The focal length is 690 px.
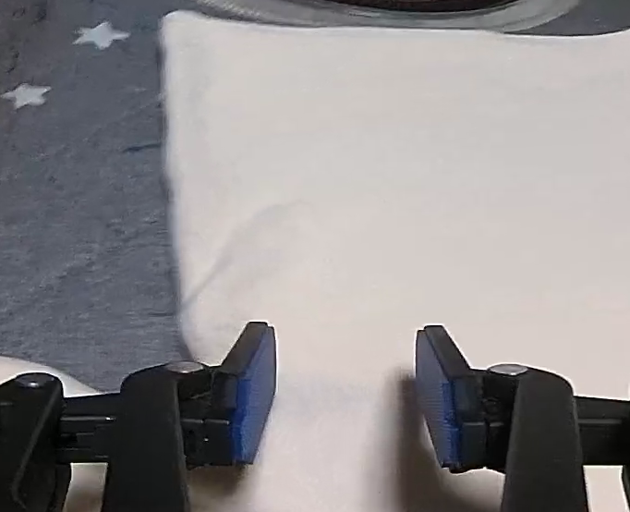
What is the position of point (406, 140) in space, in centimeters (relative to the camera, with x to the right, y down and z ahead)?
(3.6, -4.4, 26.3)

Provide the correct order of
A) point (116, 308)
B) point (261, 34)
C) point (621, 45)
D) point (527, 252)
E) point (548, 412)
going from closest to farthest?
point (548, 412) → point (116, 308) → point (527, 252) → point (261, 34) → point (621, 45)

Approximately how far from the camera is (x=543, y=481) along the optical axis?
73mm

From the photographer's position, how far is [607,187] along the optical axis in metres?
0.257

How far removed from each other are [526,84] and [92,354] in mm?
225

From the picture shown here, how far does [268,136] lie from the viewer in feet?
0.832

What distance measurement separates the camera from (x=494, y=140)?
269mm

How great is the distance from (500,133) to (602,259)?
0.240 ft

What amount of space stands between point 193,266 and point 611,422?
0.141 meters

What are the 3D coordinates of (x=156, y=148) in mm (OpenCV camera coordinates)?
(-61, -40, 256)

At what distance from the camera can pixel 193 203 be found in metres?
0.223

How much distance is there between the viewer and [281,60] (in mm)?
291

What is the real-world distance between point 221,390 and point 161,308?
9.5 centimetres

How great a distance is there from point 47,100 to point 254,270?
13.5 centimetres

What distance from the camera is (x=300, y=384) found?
18.1 cm

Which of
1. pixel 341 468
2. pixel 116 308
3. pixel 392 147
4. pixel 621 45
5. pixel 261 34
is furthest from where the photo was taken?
pixel 621 45

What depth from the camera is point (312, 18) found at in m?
0.349

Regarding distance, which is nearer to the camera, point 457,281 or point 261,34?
point 457,281

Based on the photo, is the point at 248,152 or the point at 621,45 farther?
the point at 621,45

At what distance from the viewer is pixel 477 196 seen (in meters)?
0.245

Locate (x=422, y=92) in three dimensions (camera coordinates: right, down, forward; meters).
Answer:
(0.046, -0.070, 0.287)

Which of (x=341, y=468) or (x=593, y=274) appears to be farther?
(x=593, y=274)

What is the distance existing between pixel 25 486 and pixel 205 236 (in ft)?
0.481
